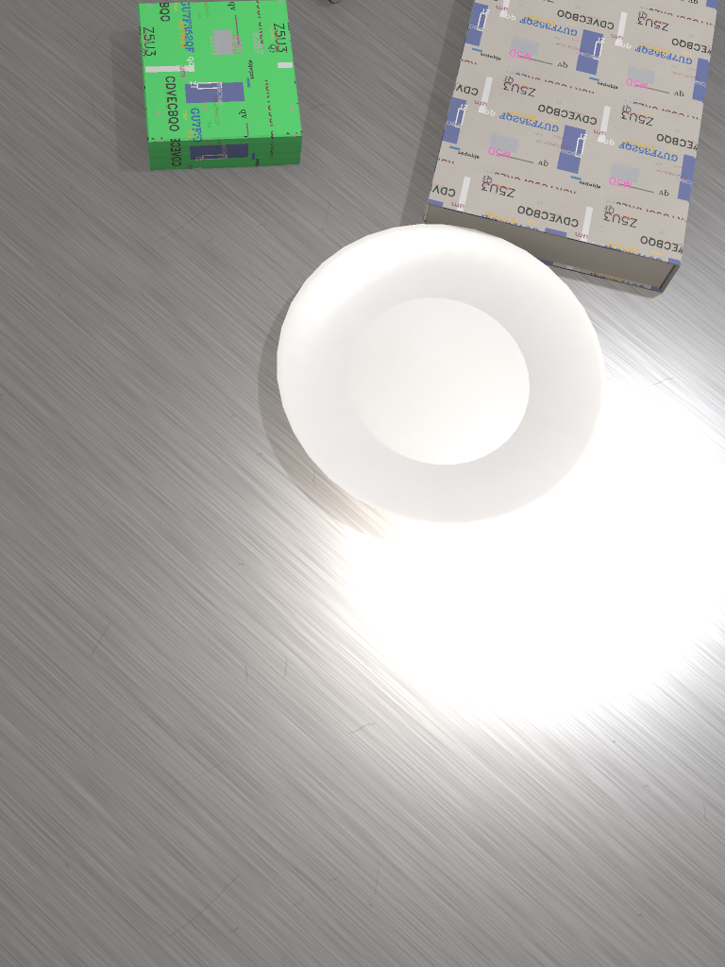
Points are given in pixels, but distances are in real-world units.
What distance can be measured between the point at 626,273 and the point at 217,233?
0.21 m

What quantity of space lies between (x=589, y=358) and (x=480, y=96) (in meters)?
0.15

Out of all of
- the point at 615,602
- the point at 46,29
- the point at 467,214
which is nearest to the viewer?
the point at 615,602

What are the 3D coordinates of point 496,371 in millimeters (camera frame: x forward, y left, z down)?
(614, -65, -54)

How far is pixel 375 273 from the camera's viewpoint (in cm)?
61.8

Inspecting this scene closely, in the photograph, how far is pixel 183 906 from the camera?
519 mm

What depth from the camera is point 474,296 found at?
2.051 feet

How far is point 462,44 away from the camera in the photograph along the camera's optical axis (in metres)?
0.69

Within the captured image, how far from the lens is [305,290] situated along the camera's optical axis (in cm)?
60.5

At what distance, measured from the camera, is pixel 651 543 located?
0.59 metres

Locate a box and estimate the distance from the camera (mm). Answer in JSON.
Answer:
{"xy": [219, 85], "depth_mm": 629}

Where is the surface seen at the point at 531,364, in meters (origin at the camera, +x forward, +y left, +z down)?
(0.616, -0.082, -0.058)

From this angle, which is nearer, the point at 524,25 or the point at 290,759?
the point at 290,759

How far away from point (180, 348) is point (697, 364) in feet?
0.84

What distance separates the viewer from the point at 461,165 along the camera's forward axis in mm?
625

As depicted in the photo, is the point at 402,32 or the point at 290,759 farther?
the point at 402,32

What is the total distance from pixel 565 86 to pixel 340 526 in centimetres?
25.9

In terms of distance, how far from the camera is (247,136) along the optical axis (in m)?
0.62
